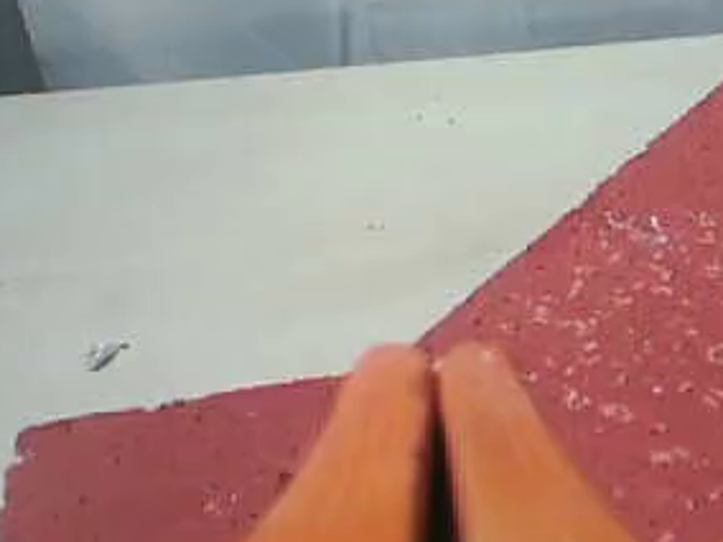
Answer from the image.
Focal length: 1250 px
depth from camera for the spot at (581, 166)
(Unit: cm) 57.7 cm
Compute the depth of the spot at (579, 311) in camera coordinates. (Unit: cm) 30.0 cm
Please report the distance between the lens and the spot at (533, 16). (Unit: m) 0.753 m
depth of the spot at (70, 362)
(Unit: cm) 50.9 cm
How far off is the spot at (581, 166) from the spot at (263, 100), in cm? 20.1 cm
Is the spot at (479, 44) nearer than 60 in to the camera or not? Yes
